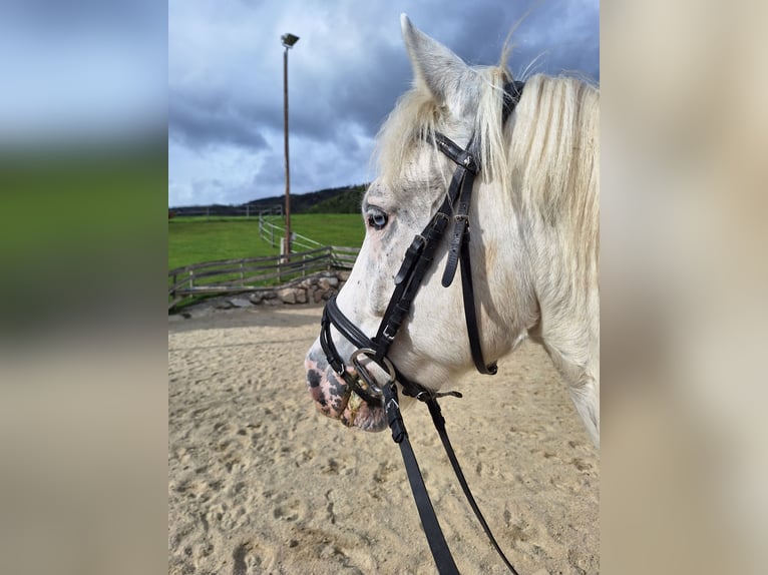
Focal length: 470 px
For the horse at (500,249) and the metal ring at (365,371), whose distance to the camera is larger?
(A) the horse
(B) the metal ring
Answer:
B
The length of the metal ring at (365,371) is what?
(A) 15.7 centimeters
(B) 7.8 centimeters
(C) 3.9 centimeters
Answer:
B
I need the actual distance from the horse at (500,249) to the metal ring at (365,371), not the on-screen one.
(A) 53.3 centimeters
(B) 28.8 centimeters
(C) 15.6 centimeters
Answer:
B
